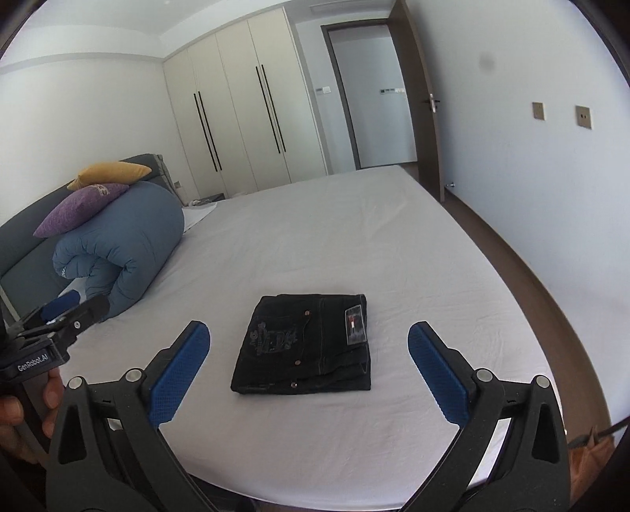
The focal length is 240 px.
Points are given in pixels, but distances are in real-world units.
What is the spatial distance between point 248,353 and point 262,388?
0.098 meters

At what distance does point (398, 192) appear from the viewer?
1152mm

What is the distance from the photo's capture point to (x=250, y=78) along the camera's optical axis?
2.030 metres

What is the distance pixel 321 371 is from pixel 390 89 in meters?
3.576

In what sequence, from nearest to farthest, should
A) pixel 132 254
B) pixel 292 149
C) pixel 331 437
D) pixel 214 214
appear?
pixel 331 437 < pixel 132 254 < pixel 214 214 < pixel 292 149

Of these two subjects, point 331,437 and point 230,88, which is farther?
point 230,88

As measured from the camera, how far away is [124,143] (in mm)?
1734

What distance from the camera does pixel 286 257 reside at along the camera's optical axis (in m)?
0.884

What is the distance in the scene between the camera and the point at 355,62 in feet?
8.299

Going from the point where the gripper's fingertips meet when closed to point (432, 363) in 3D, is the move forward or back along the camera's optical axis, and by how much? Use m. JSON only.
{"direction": "back", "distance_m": 0.040}

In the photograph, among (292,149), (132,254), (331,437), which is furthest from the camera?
(292,149)

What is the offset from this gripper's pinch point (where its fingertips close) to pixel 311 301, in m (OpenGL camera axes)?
(0.002, -0.073, -0.469)

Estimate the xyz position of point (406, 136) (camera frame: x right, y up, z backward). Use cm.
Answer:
(136.8, 172.9, -298.2)

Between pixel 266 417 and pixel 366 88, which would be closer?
pixel 266 417

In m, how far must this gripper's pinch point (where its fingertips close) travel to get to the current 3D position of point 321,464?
0.336

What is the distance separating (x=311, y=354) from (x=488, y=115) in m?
1.668

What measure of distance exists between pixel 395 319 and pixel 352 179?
1.188 m

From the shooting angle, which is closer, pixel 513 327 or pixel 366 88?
pixel 513 327

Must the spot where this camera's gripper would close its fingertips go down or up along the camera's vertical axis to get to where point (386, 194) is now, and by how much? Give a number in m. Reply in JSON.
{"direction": "up", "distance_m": 0.348}

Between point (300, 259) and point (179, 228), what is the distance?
0.869 m

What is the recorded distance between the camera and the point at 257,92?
2.115m

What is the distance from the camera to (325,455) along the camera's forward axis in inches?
11.84

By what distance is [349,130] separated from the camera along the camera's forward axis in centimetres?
262.6

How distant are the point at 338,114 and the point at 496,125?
6.339 ft

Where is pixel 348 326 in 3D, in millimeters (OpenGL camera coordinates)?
(81, -145, -500)

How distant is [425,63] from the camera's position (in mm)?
1441

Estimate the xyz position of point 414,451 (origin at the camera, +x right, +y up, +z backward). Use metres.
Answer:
(0.163, -0.303, -0.265)
